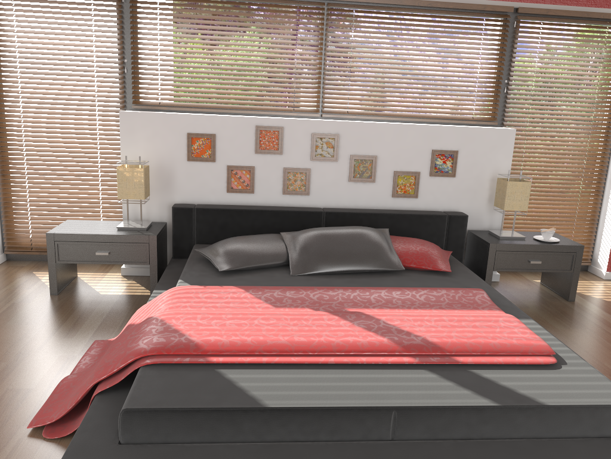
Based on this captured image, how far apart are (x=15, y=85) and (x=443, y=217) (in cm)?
327

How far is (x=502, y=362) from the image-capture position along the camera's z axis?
7.04 feet

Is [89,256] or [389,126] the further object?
[389,126]

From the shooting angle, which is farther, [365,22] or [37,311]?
[365,22]

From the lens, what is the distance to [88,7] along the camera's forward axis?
12.6ft

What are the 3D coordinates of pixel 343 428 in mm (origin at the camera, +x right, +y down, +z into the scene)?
(130, 682, 1813)

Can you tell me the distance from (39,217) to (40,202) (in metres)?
0.13

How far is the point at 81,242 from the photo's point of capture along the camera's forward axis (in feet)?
11.3

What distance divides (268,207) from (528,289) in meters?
2.10

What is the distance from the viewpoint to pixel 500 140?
3.99m

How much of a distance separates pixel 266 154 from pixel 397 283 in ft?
4.62

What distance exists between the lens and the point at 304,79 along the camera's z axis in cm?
408

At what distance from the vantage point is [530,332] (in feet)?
7.81

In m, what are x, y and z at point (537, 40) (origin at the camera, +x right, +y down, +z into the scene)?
(1.83, -1.49, 4.17)

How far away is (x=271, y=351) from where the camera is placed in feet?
6.91

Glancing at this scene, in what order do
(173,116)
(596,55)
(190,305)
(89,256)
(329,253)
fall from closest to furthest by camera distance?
(190,305) → (329,253) → (89,256) → (173,116) → (596,55)

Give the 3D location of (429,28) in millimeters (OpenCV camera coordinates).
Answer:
(959, -1543, 4079)

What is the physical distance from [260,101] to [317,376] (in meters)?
2.63

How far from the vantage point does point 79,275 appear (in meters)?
3.90

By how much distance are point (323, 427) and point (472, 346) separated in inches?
30.8

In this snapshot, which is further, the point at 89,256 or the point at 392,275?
the point at 89,256

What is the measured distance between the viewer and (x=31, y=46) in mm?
3815

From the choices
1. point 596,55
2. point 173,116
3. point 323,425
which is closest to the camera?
point 323,425
